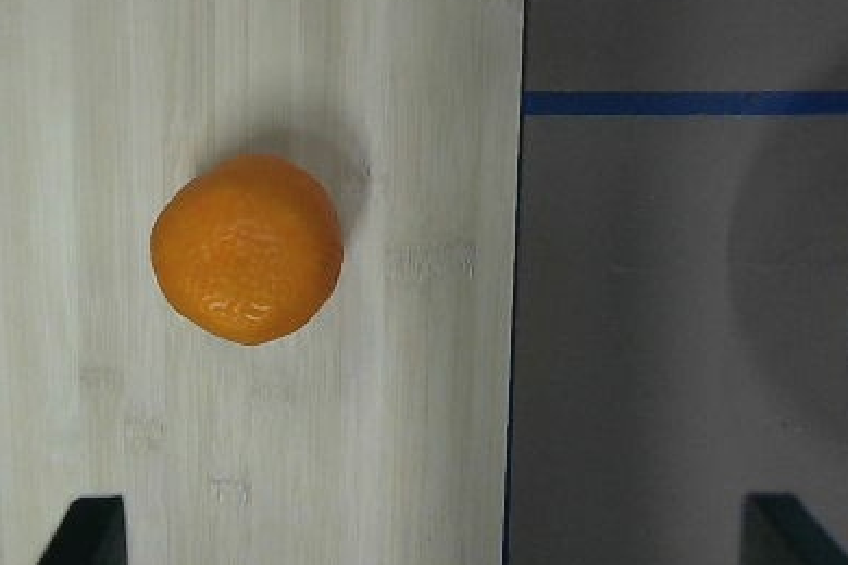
- the orange at pixel (246,240)–the board at pixel (146,29) distance: 0.111 m
- the orange width (real): 0.071 m
- more remote of the orange and the board at pixel (146,29): the board
